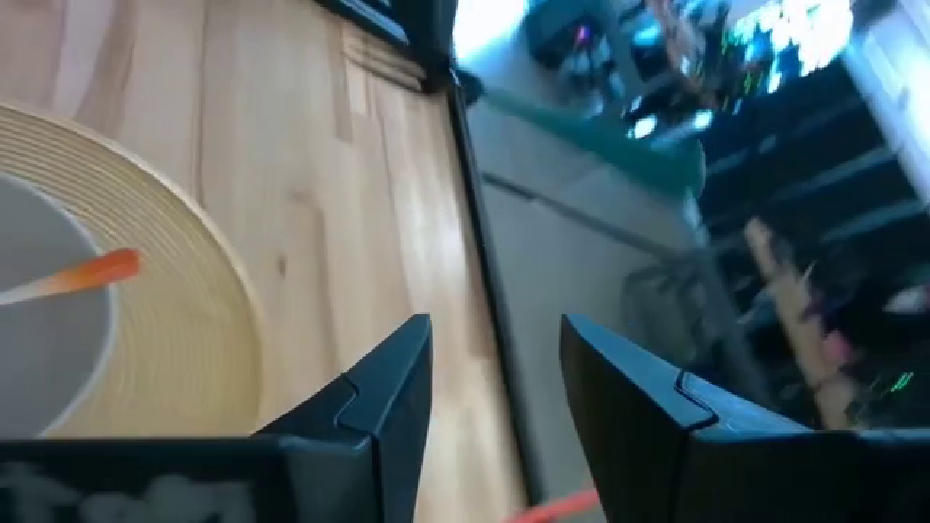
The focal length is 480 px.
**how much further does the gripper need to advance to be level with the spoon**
0.145 m

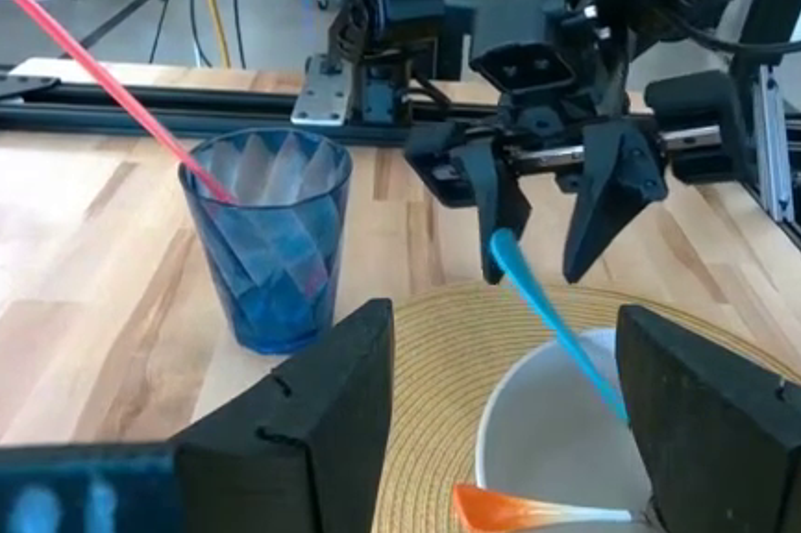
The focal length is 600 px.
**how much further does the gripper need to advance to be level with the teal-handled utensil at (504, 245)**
0.192 m

